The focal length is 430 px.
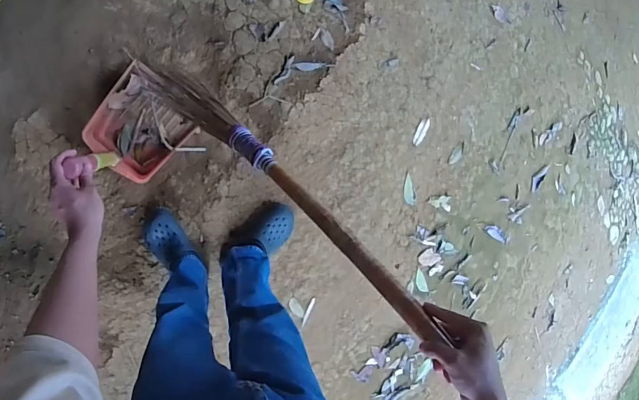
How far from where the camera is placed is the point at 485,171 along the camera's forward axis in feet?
5.26

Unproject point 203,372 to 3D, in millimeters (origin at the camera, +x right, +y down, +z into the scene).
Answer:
(-166, 264, 602)

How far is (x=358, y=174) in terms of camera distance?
1402mm

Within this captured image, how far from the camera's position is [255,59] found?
1250 mm

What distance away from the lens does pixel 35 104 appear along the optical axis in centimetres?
104.5

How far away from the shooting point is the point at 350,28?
1333mm

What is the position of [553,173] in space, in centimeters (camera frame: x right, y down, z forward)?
(107.8, -10.8, 176.1)

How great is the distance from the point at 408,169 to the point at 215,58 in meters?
0.73

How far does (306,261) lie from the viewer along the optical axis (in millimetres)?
1381

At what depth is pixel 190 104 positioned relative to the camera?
0.89 meters

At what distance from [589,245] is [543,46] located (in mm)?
1032

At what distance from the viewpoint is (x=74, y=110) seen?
109.0 centimetres

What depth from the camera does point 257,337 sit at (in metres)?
0.82

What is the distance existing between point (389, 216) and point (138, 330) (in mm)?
904

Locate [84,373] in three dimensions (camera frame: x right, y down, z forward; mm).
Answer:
(-204, 161, 325)
